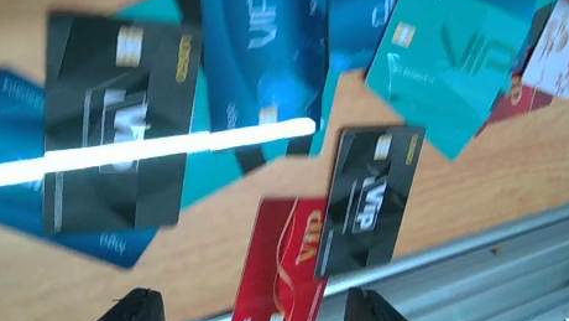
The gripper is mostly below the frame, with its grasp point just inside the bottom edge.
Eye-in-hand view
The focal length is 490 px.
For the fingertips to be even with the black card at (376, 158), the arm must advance 14.6 cm.
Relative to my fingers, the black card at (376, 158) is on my right.
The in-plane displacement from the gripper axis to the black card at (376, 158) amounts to 6.0 cm to the right and 4.2 cm down.
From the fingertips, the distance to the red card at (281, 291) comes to 16.4 cm.
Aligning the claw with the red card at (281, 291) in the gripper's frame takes 1.3 cm to the right and 10.8 cm down.
